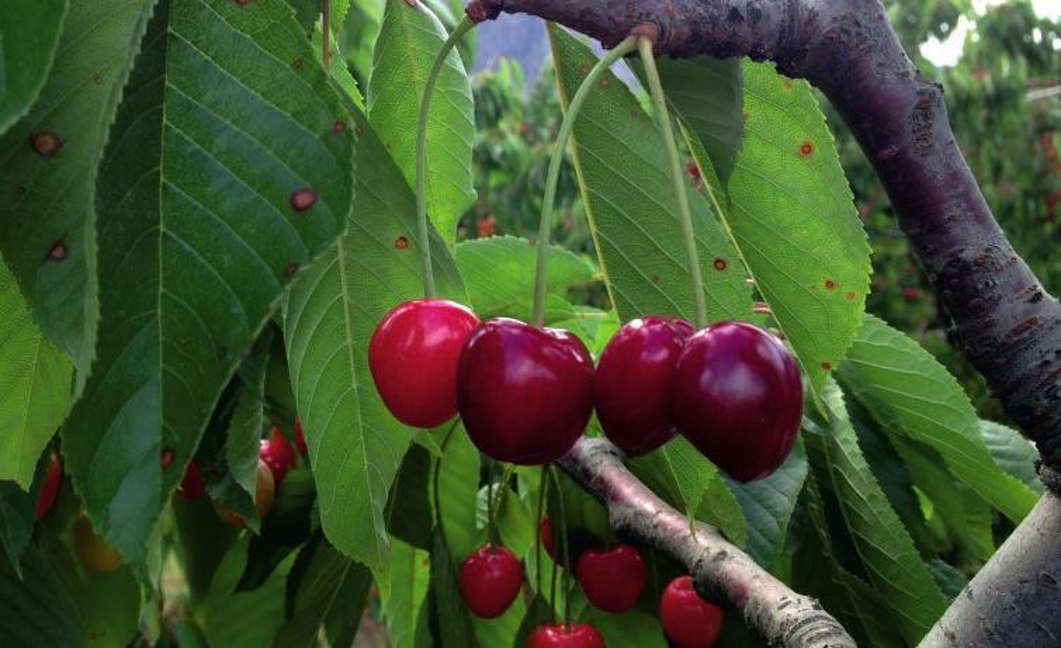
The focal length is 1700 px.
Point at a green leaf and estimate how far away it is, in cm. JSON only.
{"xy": [343, 352], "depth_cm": 32.7}
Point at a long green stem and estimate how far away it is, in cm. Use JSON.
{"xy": [675, 179], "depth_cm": 28.6}
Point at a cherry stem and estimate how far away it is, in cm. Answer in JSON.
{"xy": [557, 163], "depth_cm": 28.8}
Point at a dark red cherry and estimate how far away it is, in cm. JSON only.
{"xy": [738, 398], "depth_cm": 26.7}
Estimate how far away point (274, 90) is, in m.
0.264
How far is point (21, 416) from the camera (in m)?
0.302
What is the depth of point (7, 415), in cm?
30.1
